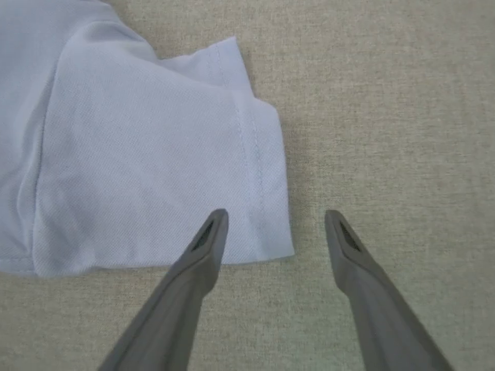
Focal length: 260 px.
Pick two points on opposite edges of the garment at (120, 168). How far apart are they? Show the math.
True size ≈ 13.5 cm
Edges: (120, 21), (120, 267)
Apparent size = 267 − 21 = 246 px
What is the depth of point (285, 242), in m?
0.120
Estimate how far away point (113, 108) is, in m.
0.125
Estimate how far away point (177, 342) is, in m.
0.061
